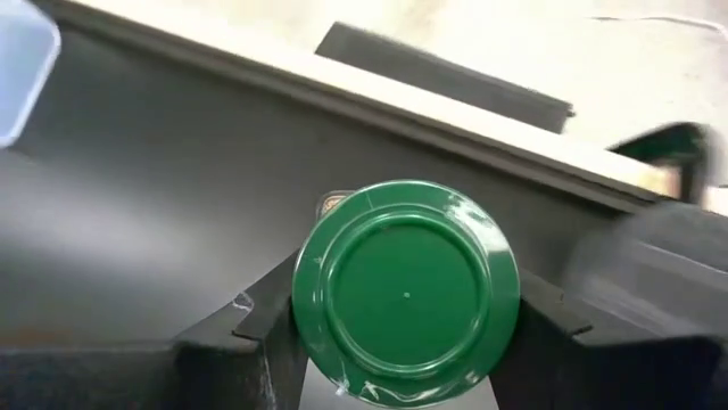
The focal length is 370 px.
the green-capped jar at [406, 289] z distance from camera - 7.3 centimetres.
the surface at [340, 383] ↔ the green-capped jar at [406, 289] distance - 2.3 centimetres.
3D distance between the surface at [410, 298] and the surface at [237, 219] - 25.2 centimetres.
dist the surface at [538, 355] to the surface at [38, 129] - 42.7 centimetres.
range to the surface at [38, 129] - 32.9 centimetres.
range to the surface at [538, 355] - 6.7 centimetres.
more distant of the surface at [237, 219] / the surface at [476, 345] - The surface at [237, 219].
